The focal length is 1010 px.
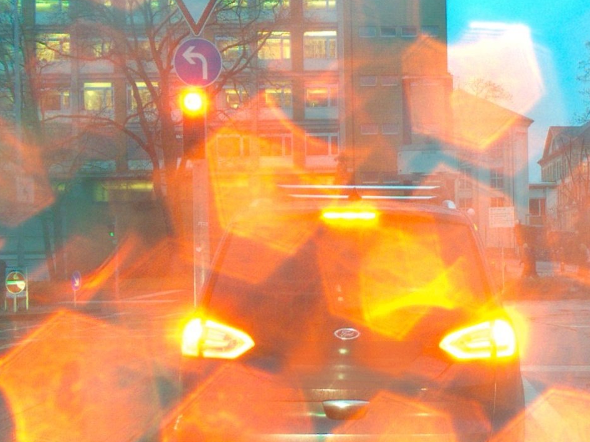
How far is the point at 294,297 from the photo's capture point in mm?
4744

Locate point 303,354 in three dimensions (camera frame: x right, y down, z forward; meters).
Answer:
(0.04, 0.59, 4.65)

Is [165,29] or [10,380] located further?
[10,380]

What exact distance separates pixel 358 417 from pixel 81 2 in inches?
358

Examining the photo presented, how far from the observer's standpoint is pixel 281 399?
4645 millimetres

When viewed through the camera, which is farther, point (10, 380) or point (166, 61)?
point (10, 380)

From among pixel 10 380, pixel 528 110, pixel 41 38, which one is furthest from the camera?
pixel 10 380

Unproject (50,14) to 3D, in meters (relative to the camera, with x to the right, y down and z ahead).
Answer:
(-2.91, -2.36, 12.62)

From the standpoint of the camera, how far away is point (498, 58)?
51.1 feet

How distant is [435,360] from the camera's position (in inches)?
181

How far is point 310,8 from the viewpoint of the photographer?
12.9 metres

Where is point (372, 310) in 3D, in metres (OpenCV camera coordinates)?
(0.36, 0.40, 4.72)

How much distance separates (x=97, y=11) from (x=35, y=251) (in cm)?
1807

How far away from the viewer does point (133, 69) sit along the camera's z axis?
1273cm

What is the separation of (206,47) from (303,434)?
343 inches

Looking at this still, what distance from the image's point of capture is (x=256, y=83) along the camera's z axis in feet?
42.2

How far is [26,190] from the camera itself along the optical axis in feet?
103

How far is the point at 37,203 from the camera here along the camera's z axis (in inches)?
1247

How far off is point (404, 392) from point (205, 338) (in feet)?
3.34

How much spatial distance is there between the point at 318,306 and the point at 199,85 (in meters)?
8.44

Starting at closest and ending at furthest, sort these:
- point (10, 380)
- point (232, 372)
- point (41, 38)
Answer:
point (232, 372) < point (41, 38) < point (10, 380)

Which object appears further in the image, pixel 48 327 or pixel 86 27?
pixel 48 327

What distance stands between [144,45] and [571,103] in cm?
669
